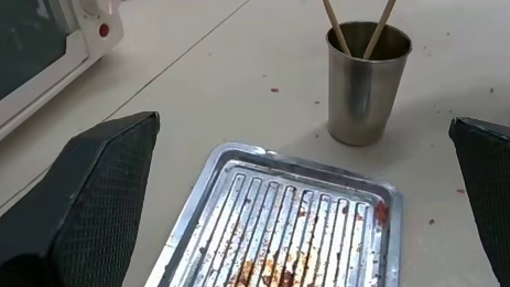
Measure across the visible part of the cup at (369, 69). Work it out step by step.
Real size ~ 9.3 cm
Opposite edges: (369, 22), (369, 144)
Apparent size = 144 - 22 = 122 px
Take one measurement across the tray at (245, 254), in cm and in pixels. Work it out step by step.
Real size ~ 14.3 cm
Opposite edges: (161, 254), (399, 254)
Apparent size = 399 - 161 = 238 px
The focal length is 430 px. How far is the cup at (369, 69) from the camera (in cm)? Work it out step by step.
Depth = focal length * real size / apparent size = 430 * 9.3 / 122 = 32.8 cm
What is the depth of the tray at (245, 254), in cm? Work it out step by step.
Depth = focal length * real size / apparent size = 430 * 14.3 / 238 = 25.8 cm
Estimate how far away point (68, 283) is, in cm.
6.0
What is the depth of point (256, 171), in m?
0.313
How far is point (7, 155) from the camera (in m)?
0.337
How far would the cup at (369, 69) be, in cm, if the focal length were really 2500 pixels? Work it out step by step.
Depth = focal length * real size / apparent size = 2500 * 9.3 / 122 = 190.6 cm
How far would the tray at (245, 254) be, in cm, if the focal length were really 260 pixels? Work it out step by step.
Depth = focal length * real size / apparent size = 260 * 14.3 / 238 = 15.6 cm
